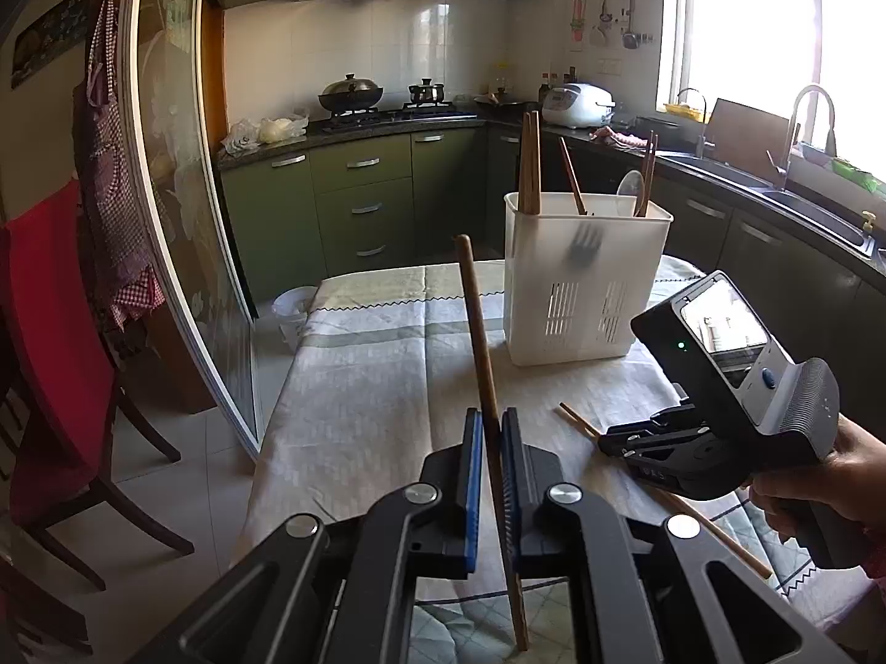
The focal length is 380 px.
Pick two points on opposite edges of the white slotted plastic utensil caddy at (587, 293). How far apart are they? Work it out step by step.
Actual size ~ 16.2 cm
Edges: (587, 358), (588, 193)
Size in pixels = sqrt((588 - 587)**2 + (358 - 193)**2) = 165 px
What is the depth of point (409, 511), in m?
0.072
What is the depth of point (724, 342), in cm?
16.6
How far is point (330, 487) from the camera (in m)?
0.254
